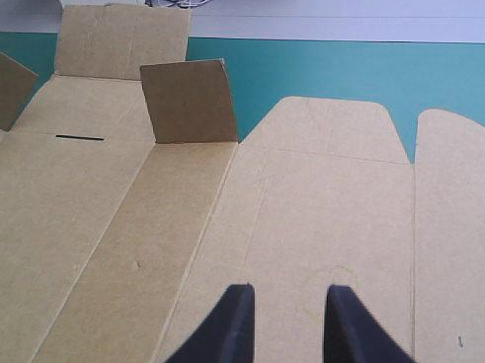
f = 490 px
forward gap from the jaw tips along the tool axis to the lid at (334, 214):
32 cm
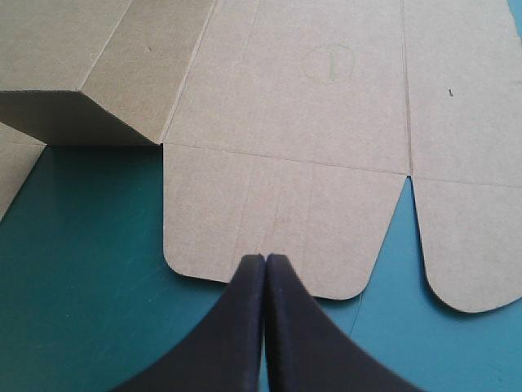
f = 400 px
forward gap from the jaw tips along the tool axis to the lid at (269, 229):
14 cm
